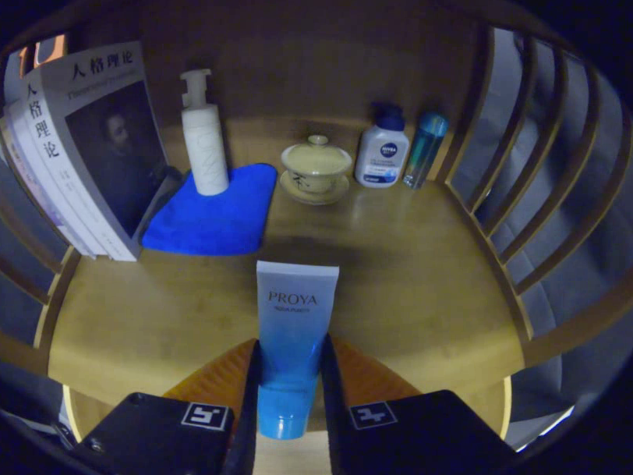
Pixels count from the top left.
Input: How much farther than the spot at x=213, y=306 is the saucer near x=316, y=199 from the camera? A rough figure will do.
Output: Roughly 4 inches farther from the camera.
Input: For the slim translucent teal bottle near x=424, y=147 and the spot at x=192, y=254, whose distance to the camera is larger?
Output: Farther: the slim translucent teal bottle near x=424, y=147
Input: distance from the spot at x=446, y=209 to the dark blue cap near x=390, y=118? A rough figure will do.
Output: Looks like 6 inches.
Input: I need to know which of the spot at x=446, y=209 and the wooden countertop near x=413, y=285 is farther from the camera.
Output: The more distant is the spot at x=446, y=209.
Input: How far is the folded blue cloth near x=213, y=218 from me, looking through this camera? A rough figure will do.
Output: Maybe 10 inches.
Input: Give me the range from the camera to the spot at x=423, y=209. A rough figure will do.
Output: 12 inches or so.
